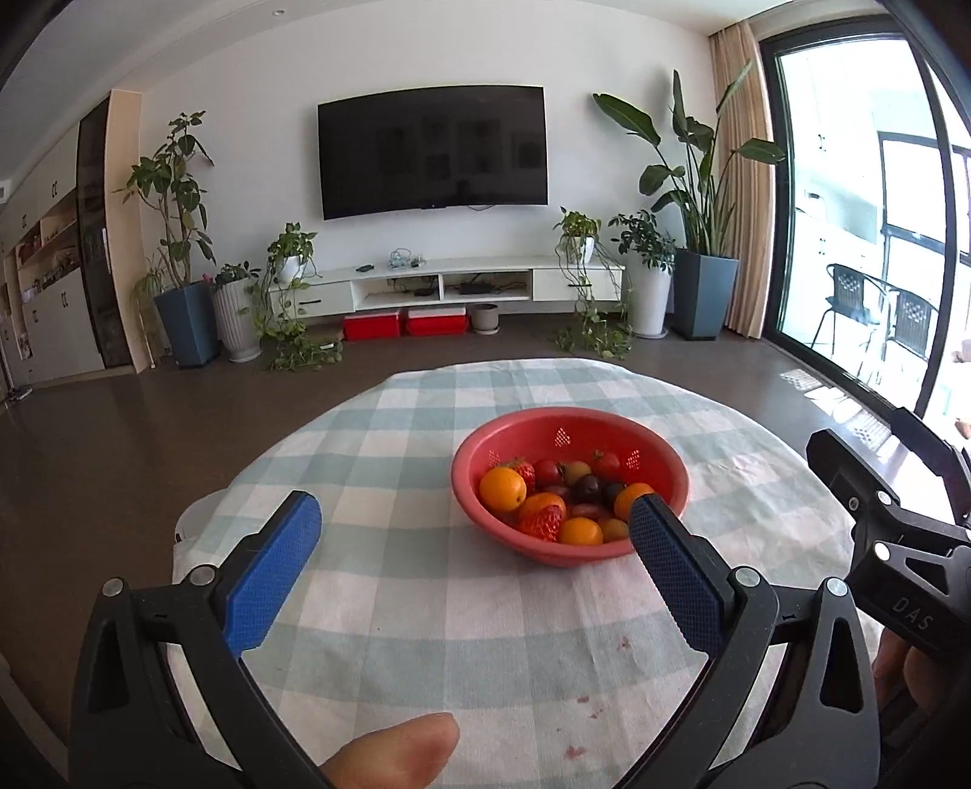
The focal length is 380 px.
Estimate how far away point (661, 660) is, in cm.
19.2
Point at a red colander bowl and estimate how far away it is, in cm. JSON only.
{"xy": [534, 434], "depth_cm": 39.3}
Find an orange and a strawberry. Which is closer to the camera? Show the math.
Orange: at (500, 488), depth: about 30.9 cm
Strawberry: at (544, 524), depth: about 26.7 cm
Comparison: 26.7 < 30.9
Answer: strawberry
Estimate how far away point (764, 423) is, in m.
1.265
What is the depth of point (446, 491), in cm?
37.4
